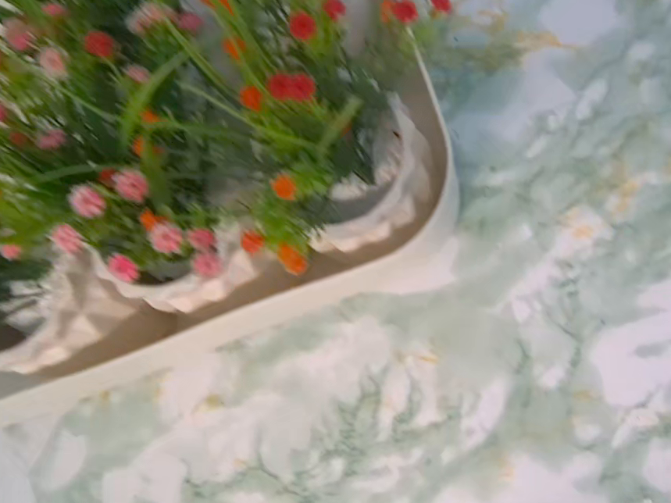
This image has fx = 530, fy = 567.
<question>What's the camera depth reading for point (359,336) in cm? A rough figure will do.</question>
<answer>34 centimetres</answer>
<question>What's the depth of point (351,212) in this frame in cm? A rough figure will do.</question>
<answer>28 centimetres</answer>
<question>In three-dimensional space, how far apart are point (508,183) and point (515,23) in cm? A rough figure will do.</question>
<answer>11 centimetres</answer>
<question>how far away is point (233,291) from the camera in this shot
Measure in cm. A rough figure will do.</question>
<answer>31 centimetres</answer>
<question>Along the viewing direction, how far away is point (208,481) in cm? A rough figure will do.</question>
<answer>35 centimetres</answer>
<question>How far away from the viewer does point (515,23) sit in cm? A rough figure will do.</question>
<answer>35 centimetres</answer>
<question>Is point (214,310) less than 76 centimetres away from where the picture was taken?</question>
<answer>yes</answer>
